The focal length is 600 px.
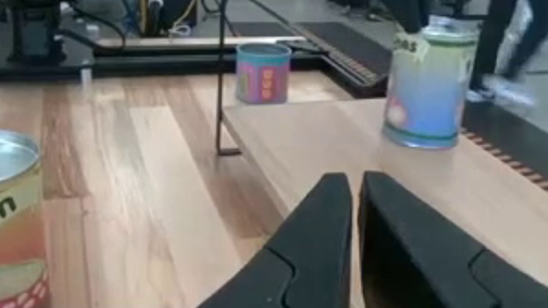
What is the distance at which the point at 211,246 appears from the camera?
0.44 m

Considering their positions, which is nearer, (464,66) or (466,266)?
(466,266)

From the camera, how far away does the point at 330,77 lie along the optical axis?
81.2 centimetres

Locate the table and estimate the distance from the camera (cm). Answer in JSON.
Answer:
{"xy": [512, 224], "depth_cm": 40.2}

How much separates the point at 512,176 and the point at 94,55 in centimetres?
55.0

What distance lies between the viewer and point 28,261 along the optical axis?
1.088ft

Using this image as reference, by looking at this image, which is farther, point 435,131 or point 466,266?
point 435,131

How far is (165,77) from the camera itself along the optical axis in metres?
0.77

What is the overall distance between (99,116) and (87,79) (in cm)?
10.8

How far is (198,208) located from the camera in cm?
48.7

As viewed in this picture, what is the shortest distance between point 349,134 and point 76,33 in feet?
1.43

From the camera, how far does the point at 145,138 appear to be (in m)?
0.60

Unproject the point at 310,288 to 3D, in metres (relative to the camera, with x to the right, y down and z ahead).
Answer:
(0.004, 0.014, 0.064)

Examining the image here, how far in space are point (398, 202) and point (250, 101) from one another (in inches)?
24.36

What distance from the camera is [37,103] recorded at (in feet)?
2.19

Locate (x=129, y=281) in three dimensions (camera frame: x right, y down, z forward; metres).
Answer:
(-0.094, 0.082, 0.401)

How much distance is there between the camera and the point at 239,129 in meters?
0.53

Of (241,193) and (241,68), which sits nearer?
(241,193)
